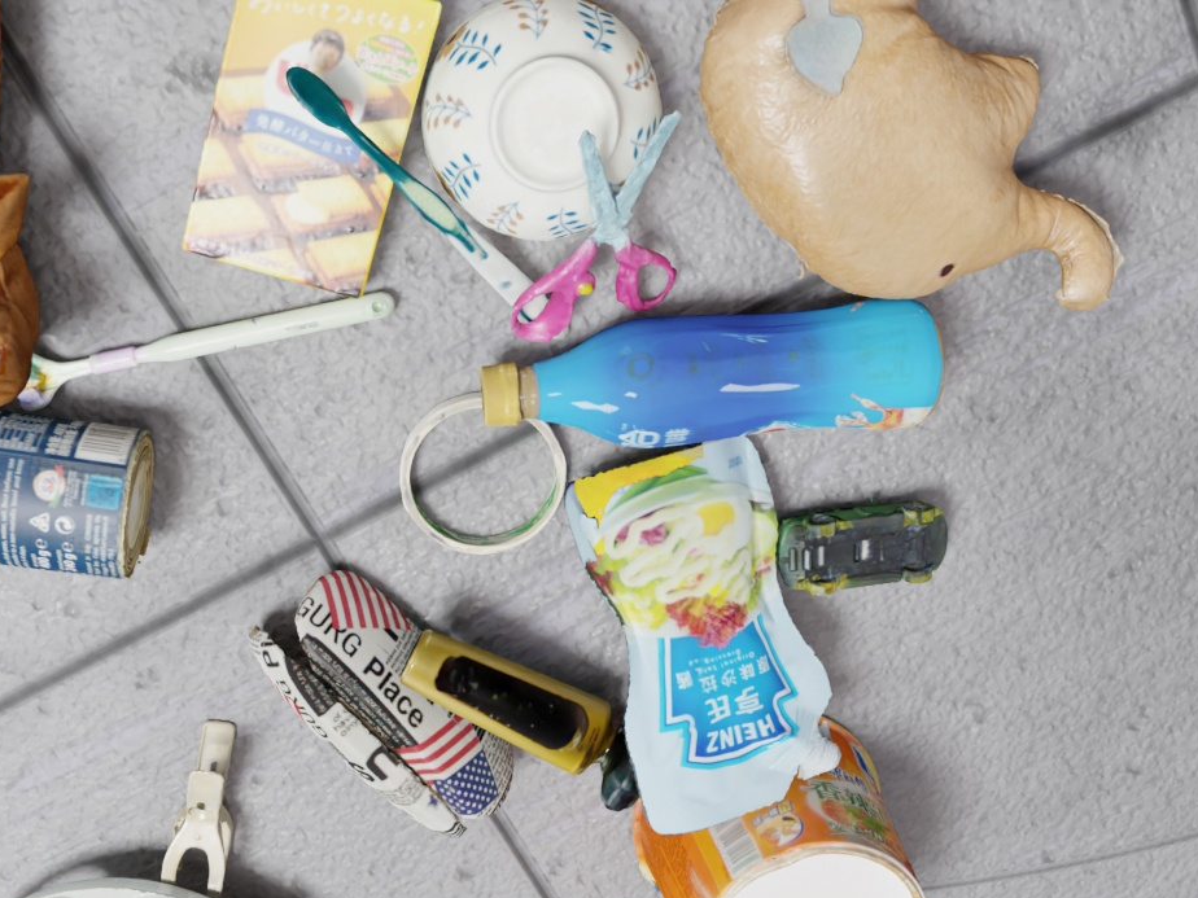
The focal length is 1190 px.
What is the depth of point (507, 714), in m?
0.60
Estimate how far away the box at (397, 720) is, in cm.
64.0
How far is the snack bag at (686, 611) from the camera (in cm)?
61.0
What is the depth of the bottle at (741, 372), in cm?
58.1
